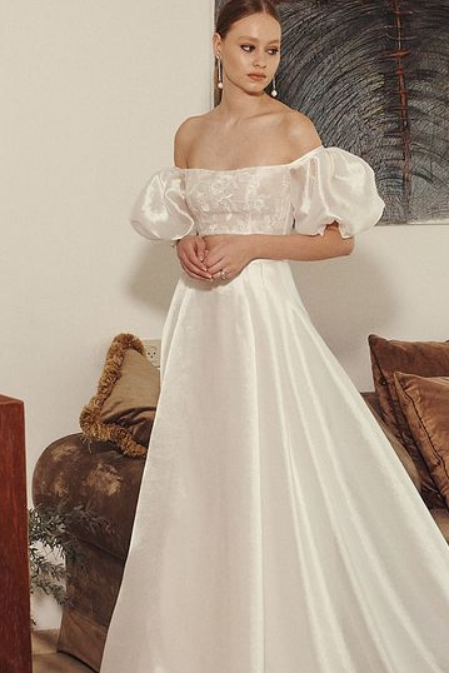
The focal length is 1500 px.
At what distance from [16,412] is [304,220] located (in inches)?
87.5

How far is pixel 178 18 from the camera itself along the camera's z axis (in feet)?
15.7

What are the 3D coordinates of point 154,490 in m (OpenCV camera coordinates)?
(-0.17, 0.36, 3.53)

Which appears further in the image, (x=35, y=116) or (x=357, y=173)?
(x=35, y=116)

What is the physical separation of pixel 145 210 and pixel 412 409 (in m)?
1.11

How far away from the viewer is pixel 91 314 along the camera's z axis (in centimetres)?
474

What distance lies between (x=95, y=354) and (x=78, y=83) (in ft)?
2.76

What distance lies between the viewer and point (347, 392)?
11.4 feet

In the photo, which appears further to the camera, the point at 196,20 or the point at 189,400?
the point at 196,20

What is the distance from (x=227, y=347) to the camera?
138 inches

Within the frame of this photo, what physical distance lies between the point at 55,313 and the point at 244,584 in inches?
63.4

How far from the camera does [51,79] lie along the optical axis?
467 centimetres

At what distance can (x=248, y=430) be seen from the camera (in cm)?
341

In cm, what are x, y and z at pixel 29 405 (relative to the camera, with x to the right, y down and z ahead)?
(-61, 22, 470)

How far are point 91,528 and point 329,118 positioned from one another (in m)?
1.63

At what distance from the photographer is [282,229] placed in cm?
354

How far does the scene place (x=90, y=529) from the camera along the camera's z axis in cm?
419

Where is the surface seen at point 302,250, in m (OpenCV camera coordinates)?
(0.18, -0.20, 3.51)

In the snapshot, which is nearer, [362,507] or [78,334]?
[362,507]

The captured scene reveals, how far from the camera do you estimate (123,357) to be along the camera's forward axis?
175 inches

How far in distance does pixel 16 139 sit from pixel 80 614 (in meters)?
1.45
